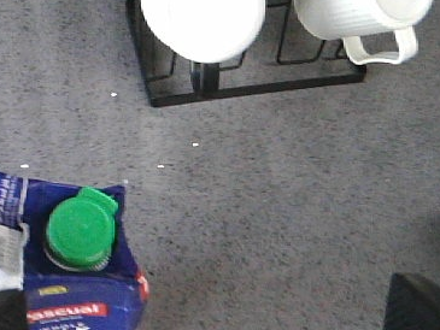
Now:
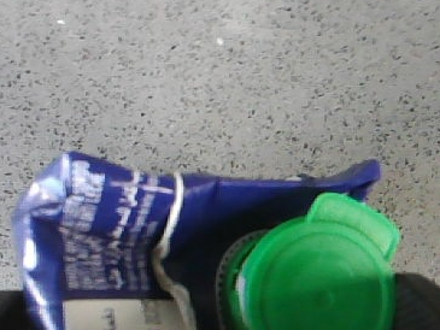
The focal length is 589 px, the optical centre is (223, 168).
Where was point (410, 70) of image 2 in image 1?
[247, 204]
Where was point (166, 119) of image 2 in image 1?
hidden
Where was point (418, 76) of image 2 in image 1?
[252, 208]
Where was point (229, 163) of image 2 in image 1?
hidden
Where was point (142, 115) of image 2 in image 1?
hidden
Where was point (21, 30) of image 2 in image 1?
out of view
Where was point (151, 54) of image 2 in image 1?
hidden
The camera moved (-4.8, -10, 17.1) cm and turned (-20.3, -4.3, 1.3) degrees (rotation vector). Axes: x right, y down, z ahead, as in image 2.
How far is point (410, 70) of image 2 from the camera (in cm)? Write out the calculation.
Match in image 1: (247, 204)
Lens distortion: small
Without the rotation = (247, 204) rotated by (20.3, 4.3, -1.3) degrees = (292, -12)
Parallax in x = 292 - 410 = -118 px
Pixels from centre = 292 - 223 = 69 px
Depth = (focal length × move right - pixels from centre × move ahead) / parallax = (589 × (-4.8) - 69 × 17.1) / (-118) = (-2827.2 - 1179.9) / (-118) = -4007.1 / (-118) = 34.0 cm
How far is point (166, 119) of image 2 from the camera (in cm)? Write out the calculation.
Match in image 1: hidden, so can't triangulate
Depth ≈ 33.0 cm
